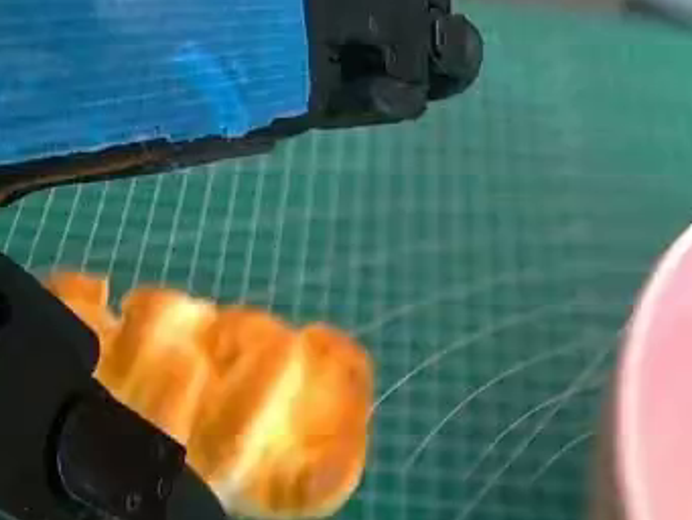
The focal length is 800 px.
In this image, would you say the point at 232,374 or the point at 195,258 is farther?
the point at 195,258

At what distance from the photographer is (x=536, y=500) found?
0.817 feet

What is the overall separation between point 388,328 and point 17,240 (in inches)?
5.38

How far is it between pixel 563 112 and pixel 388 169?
0.084 meters

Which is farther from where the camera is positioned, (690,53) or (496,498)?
(690,53)

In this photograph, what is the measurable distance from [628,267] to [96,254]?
0.639 ft

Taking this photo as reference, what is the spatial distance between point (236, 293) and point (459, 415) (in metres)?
0.087

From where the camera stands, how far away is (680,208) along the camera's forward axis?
0.316 metres

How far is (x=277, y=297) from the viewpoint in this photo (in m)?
0.280

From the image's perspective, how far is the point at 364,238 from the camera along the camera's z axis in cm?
29.6

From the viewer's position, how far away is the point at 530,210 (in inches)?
12.20

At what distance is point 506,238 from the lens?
30.2cm

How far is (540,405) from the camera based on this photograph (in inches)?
10.49

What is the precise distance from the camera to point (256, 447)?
0.197 meters

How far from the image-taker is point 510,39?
0.362 m

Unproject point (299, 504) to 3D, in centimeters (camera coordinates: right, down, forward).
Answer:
(-1.2, 6.2, 20.3)

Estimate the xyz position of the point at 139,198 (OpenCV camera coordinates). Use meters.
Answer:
(-0.078, -0.023, 0.297)

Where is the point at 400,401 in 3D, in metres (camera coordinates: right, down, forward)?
(0.018, 0.046, 0.263)

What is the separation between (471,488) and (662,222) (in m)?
0.135

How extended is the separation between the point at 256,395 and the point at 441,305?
10.1cm

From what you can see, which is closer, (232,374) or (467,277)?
(232,374)
